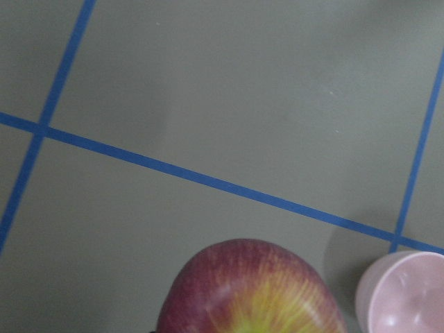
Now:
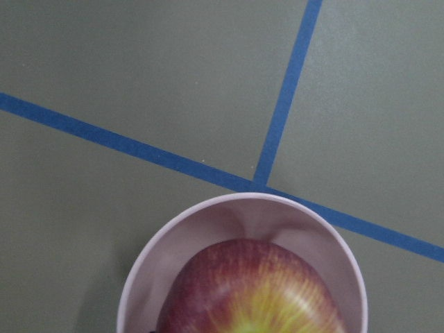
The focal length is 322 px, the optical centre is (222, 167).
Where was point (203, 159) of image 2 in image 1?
[384, 229]
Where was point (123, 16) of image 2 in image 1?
[341, 150]
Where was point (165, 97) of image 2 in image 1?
[364, 195]
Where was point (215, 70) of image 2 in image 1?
[389, 177]
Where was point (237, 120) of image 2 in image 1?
[401, 205]
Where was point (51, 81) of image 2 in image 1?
[307, 192]
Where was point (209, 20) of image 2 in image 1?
[385, 148]
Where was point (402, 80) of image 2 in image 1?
out of view
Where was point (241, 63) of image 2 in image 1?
[401, 172]
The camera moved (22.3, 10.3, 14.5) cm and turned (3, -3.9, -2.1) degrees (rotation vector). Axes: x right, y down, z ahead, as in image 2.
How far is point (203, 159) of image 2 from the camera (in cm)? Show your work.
In image 1: (384, 229)
Lens distortion: small
Without the rotation = (384, 229) rotated by (-3, 3.9, 2.1) degrees = (412, 256)
Disparity in x = 412 - 203 = 209 px
Pixels from centre = 412 - 222 = 190 px
Depth = (focal length * move right - pixels from centre * move ahead) / disparity = (322 * 22.3 - 190 * 14.5) / 209 = (7180.6 - 2755) / 209 = 4425.6 / 209 = 21.2 cm
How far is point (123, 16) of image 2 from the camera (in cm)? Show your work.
In image 1: (341, 150)
Lens distortion: small
Without the rotation = (341, 150) rotated by (-3, 3.9, 2.1) degrees = (367, 172)
Disparity in x = 367 - 123 = 244 px
Pixels from centre = 367 - 222 = 145 px
Depth = (focal length * move right - pixels from centre * move ahead) / disparity = (322 * 22.3 - 145 * 14.5) / 244 = (7180.6 - 2102.5) / 244 = 5078.1 / 244 = 20.8 cm
